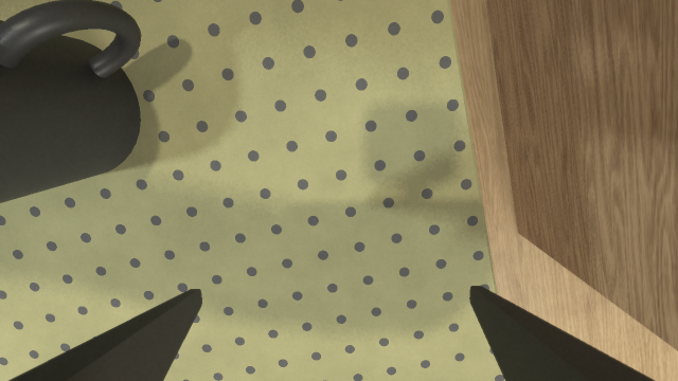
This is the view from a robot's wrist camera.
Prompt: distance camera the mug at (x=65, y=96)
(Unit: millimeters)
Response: 144 millimeters

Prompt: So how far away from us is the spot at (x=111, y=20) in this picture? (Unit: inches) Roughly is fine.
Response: 5 inches

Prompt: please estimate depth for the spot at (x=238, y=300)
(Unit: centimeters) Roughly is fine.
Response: 22 centimeters

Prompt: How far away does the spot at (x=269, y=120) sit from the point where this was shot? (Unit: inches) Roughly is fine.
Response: 8 inches

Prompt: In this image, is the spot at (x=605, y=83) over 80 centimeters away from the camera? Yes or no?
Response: no

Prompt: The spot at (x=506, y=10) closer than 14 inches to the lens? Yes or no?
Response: no

